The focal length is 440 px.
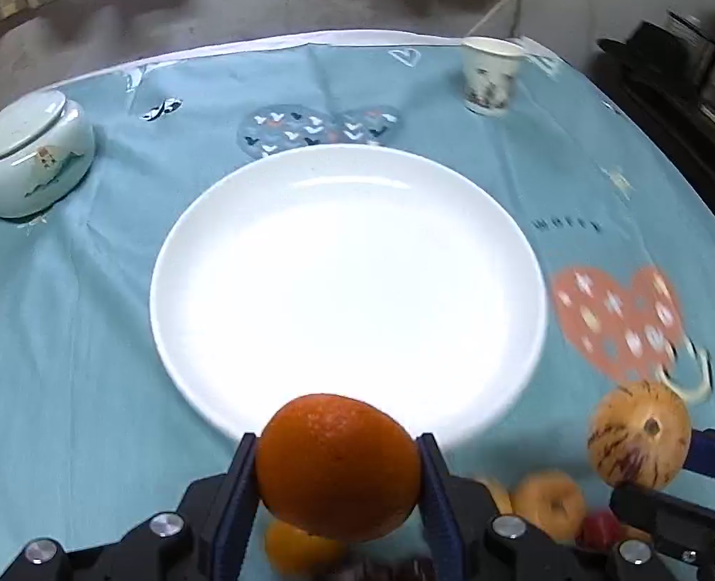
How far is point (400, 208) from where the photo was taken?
0.342 metres

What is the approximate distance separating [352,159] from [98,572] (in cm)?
33.2

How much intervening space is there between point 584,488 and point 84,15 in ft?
3.993

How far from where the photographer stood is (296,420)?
0.103m

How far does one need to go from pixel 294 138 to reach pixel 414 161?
0.134 m

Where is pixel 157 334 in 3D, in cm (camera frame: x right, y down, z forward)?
(-11.7, 2.4, 23.6)

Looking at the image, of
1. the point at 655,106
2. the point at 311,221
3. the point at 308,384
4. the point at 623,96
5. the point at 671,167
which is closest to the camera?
the point at 308,384

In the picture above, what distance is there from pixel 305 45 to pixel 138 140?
271 mm

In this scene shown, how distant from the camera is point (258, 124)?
0.421 m

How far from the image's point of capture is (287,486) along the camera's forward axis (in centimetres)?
9.6

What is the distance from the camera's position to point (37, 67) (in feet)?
2.518

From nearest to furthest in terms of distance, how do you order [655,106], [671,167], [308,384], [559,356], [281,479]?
[281,479] → [308,384] → [559,356] → [671,167] → [655,106]

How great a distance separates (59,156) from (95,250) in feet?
0.359

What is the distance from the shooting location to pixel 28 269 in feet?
0.946

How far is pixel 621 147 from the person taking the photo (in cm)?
44.5

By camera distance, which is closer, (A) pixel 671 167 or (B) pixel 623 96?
(A) pixel 671 167

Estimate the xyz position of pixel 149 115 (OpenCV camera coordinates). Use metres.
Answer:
(-0.229, -0.201, 0.422)

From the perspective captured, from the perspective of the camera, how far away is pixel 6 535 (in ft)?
0.554

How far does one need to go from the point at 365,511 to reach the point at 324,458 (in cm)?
1.7

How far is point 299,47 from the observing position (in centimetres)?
52.3

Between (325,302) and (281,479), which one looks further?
(325,302)

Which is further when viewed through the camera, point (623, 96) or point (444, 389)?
point (623, 96)

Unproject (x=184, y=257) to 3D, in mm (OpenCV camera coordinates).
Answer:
(-119, -25, 283)
